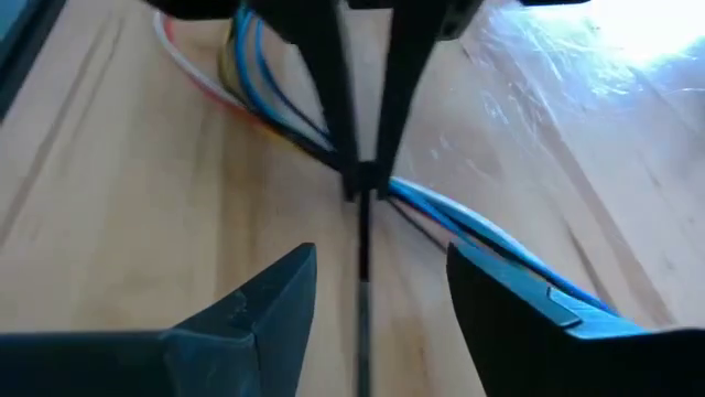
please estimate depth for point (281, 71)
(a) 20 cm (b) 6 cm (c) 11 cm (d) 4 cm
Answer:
(a) 20 cm
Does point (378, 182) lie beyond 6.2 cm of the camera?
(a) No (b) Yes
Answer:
(b) Yes
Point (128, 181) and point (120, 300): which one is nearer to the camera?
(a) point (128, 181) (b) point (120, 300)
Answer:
(b) point (120, 300)
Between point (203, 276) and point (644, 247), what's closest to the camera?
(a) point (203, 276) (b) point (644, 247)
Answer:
(a) point (203, 276)
